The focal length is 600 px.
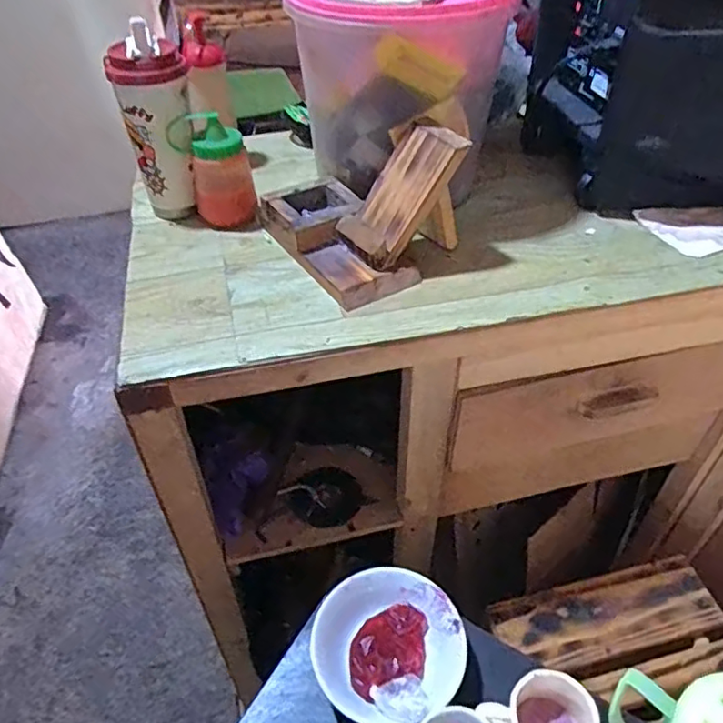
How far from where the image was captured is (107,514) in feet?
5.407

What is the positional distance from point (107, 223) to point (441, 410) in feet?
8.103

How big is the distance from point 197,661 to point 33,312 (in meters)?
1.377

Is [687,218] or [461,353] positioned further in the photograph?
[687,218]

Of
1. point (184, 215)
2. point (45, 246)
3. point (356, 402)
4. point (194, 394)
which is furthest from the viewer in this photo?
point (45, 246)

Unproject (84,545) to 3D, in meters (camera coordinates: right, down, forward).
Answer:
(-0.749, 0.496, 1.602)

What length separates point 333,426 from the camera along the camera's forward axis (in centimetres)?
87.2

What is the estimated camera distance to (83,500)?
1.685 meters

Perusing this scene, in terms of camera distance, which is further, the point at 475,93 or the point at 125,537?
the point at 125,537

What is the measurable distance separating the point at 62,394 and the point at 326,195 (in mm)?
1626

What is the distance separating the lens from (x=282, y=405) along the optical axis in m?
0.846

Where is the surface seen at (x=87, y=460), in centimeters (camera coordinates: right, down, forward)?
(-81.9, 29.7, 177.6)

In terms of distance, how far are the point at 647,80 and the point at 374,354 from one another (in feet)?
1.325

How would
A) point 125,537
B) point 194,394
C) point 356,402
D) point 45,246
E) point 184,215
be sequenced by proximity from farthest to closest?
point 45,246 > point 125,537 > point 356,402 > point 184,215 > point 194,394

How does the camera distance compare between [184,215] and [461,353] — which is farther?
[184,215]

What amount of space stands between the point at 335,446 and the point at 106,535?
1052 millimetres

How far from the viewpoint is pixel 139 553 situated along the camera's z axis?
5.170 ft

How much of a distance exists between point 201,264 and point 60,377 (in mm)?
1606

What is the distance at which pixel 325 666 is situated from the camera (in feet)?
2.039

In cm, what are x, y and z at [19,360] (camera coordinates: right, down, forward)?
(-127.6, -0.3, 221.2)

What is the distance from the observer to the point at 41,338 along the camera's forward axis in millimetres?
2278

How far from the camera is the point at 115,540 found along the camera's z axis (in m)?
1.604

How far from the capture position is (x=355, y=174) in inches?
29.07
